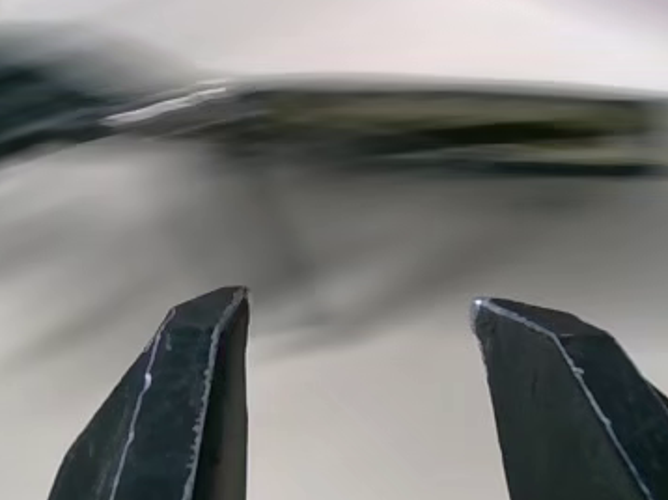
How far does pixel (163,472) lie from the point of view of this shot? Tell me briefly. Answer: 6.0 cm from the camera.
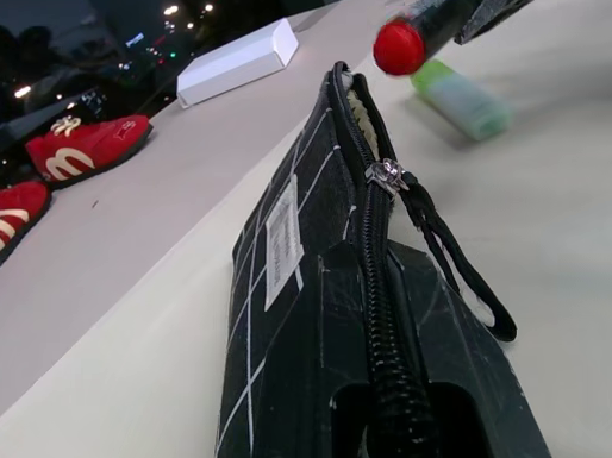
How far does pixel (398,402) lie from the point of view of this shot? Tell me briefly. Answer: 6.1 cm from the camera.
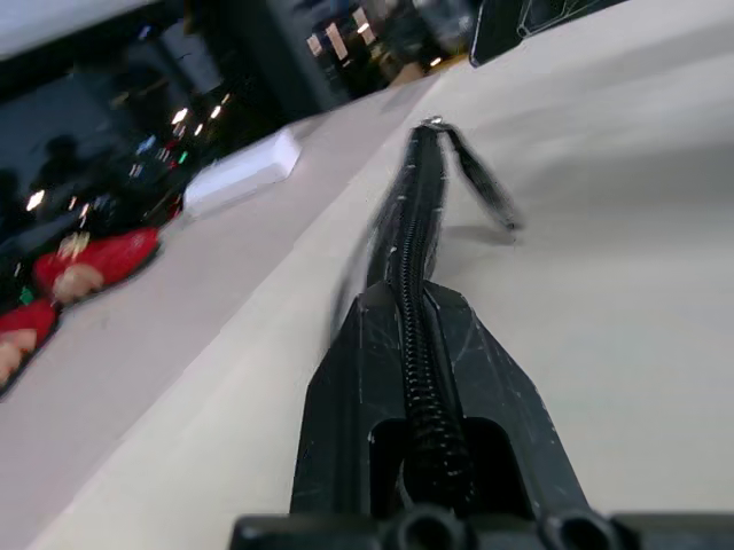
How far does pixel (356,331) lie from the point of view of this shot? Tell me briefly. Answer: 7.3 cm from the camera.
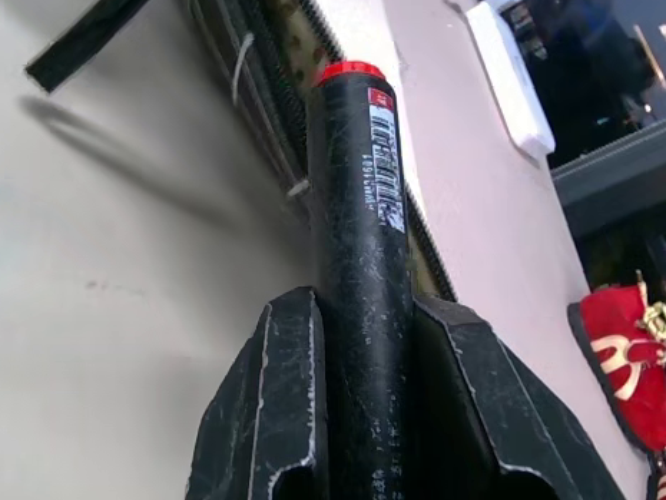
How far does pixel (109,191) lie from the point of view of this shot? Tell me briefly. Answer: 14.9 cm from the camera.
